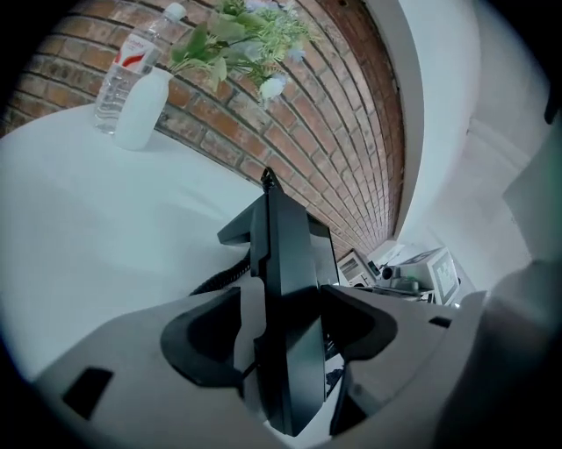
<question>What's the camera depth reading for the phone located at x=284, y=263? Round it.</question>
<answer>roughly 0.08 metres</answer>
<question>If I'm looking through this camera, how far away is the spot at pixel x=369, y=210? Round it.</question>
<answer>roughly 0.93 metres</answer>
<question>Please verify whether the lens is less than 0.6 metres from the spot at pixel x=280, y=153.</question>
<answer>yes</answer>
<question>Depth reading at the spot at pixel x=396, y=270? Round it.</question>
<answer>roughly 0.14 metres</answer>
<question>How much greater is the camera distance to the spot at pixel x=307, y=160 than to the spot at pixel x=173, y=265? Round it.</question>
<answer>roughly 0.31 metres</answer>
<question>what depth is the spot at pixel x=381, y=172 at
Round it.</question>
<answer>roughly 0.65 metres</answer>
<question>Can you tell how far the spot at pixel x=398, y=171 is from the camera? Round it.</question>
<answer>roughly 0.71 metres</answer>
